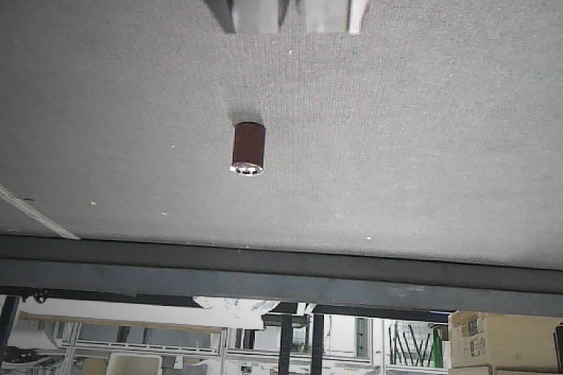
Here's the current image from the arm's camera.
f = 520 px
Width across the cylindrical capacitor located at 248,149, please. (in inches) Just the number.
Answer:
1.1
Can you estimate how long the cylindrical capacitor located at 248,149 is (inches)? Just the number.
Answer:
1.9
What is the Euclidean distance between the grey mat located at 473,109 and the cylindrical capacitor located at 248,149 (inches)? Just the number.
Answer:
7.6
